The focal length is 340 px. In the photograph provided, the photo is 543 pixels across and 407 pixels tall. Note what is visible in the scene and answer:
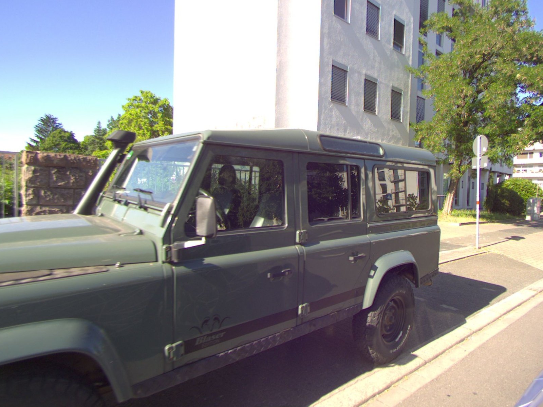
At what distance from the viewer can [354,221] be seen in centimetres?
267

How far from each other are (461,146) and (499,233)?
557 cm

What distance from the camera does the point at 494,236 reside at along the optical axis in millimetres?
12212

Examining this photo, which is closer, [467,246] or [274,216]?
[274,216]

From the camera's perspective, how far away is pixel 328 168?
8.52 feet

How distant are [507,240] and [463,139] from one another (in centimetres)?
811

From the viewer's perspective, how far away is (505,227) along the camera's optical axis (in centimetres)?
1530

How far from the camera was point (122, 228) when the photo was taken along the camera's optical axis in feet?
6.78

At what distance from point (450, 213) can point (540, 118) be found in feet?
21.0

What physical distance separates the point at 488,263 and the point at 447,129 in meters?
10.3

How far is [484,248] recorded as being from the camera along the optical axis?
911cm

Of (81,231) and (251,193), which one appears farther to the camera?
(251,193)

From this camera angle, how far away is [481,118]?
60.0 feet

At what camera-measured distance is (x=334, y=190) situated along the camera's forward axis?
303cm

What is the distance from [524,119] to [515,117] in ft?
1.29

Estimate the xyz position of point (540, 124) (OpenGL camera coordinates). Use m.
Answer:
(10.64, 3.00, -12.82)

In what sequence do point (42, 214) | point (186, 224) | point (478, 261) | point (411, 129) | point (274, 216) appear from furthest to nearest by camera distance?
point (411, 129) → point (478, 261) → point (274, 216) → point (186, 224) → point (42, 214)

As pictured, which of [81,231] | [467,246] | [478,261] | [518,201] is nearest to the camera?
[81,231]

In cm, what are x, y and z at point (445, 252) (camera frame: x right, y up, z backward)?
(448, -121, -847)

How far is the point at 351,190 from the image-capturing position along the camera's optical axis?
2.92 metres

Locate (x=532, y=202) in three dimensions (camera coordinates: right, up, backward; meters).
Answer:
(18.35, 0.05, -22.89)

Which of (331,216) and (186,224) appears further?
(186,224)

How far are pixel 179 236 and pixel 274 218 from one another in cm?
96
